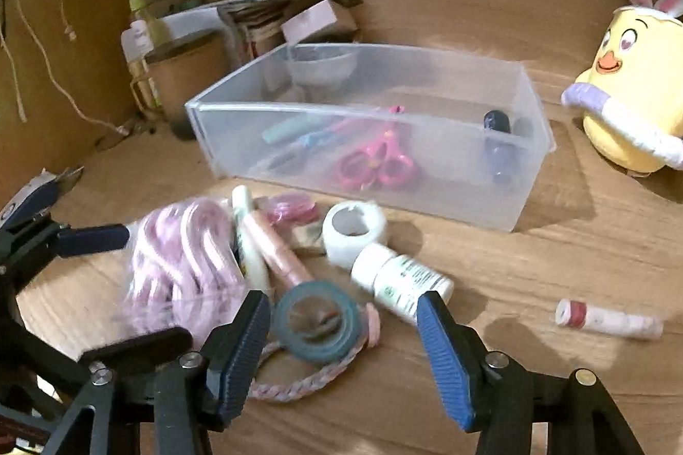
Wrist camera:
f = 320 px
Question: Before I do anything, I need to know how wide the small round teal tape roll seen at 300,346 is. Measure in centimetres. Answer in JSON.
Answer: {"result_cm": 4.0}

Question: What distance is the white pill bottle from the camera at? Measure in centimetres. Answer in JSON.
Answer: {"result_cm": 15.0}

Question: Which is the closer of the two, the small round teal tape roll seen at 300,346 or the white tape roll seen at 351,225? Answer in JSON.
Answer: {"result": "small round teal tape roll"}

